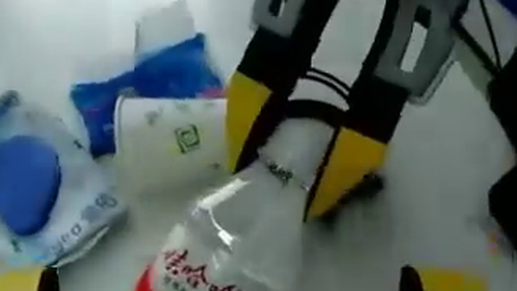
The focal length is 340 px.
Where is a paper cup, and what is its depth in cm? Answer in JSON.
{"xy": [171, 141], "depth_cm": 21.1}
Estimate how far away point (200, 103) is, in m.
0.232
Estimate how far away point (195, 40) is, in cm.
30.3
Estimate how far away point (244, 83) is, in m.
0.149
